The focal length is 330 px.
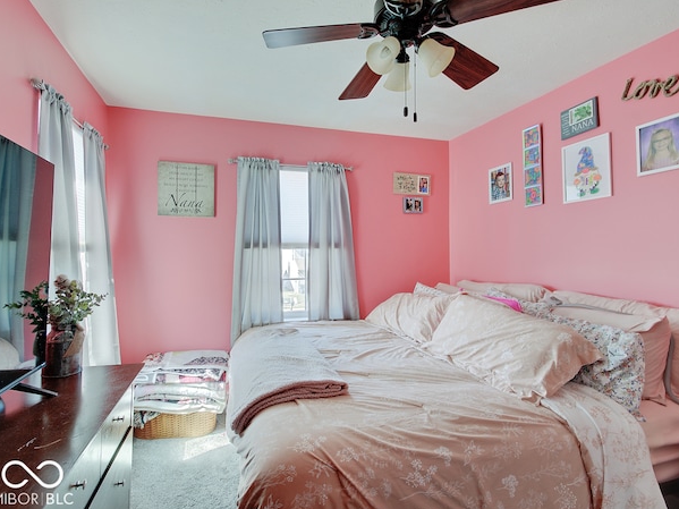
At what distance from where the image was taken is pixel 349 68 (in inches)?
84.6

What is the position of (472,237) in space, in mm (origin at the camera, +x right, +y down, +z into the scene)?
(1309, -169, 3330)

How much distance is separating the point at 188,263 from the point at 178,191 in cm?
63

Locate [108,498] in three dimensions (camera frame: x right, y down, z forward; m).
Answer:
(-0.80, 0.84, 1.14)

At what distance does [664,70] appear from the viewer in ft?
6.06

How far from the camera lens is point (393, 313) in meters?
2.85

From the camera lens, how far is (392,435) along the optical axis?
48.1 inches

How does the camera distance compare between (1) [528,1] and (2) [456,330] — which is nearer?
(1) [528,1]

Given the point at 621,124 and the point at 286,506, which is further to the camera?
the point at 621,124

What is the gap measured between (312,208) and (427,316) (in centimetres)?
144

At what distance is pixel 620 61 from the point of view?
2.04m

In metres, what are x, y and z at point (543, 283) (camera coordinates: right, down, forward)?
(1.55, 0.22, 2.58)

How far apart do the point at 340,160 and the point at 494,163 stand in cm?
141

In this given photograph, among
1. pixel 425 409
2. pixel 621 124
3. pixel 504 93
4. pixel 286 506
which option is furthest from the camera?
pixel 504 93

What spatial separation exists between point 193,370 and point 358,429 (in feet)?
5.62

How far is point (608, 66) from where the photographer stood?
2.11 metres

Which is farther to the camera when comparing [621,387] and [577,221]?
[577,221]

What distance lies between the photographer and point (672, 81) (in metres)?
1.80

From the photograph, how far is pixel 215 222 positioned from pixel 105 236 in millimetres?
832

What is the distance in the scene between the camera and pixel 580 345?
159 centimetres

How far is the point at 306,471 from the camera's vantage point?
3.52ft

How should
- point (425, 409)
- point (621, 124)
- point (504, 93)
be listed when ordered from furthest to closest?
point (504, 93) > point (621, 124) > point (425, 409)

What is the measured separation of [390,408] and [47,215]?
66.0 inches
